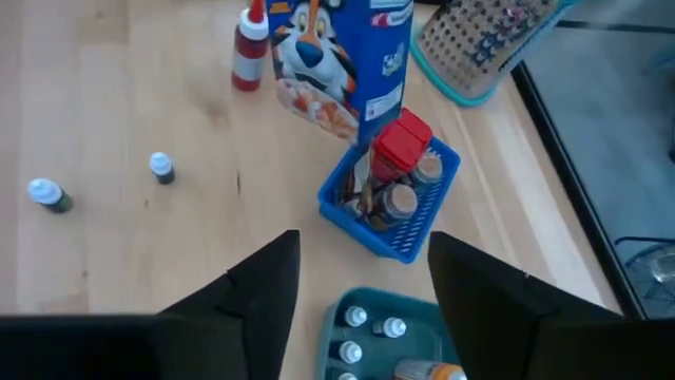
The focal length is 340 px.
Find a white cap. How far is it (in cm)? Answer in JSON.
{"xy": [45, 191], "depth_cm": 27.0}
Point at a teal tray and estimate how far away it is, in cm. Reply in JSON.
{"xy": [425, 343], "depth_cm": 36.2}
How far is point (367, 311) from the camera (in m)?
0.349
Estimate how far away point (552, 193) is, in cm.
51.3
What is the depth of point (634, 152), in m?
2.131
